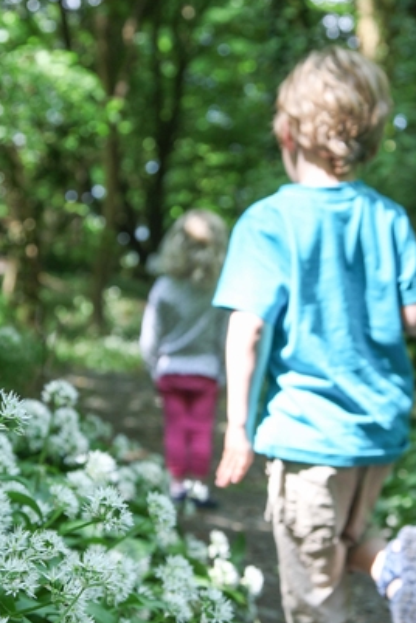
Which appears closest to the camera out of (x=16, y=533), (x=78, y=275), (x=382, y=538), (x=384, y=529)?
(x=16, y=533)

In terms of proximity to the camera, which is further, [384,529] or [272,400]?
[384,529]

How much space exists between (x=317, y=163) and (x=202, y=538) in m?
2.41

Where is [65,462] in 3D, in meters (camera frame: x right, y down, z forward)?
(-0.38, 0.41, 2.98)

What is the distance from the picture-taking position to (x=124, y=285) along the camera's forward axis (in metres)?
22.0

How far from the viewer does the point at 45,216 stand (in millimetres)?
14498

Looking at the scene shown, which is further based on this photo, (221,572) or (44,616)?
(221,572)

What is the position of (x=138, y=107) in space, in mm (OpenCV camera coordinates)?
(-1424, -4222, 22915)

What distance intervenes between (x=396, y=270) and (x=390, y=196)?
4.46 meters

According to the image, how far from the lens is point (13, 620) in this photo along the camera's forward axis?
5.87 feet

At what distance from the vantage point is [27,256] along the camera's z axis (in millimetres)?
11747

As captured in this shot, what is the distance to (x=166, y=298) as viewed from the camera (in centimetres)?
549

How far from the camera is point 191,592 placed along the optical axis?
211 cm

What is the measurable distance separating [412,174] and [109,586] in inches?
235

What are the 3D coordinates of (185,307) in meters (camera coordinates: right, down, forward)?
(-0.11, -0.02, 5.49)

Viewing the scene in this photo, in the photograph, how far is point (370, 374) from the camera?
2.78 metres

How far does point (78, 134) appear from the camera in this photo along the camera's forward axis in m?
12.3

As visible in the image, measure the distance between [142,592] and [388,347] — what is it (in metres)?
0.94

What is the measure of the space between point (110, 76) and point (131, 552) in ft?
45.5

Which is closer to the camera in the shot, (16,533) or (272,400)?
(16,533)

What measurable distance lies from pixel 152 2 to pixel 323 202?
16760 mm

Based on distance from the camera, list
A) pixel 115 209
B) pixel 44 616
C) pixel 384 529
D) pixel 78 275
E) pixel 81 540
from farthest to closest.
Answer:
pixel 78 275 > pixel 115 209 > pixel 384 529 > pixel 81 540 > pixel 44 616

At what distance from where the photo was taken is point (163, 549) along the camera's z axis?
290 cm
